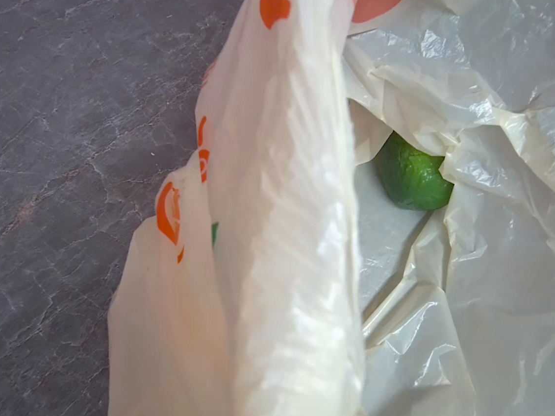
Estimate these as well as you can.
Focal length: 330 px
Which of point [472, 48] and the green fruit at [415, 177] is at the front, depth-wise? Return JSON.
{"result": "point [472, 48]"}
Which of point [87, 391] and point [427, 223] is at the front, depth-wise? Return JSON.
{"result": "point [87, 391]"}
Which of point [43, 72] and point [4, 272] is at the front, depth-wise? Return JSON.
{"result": "point [4, 272]"}
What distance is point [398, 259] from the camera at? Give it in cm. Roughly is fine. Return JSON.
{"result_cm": 28}
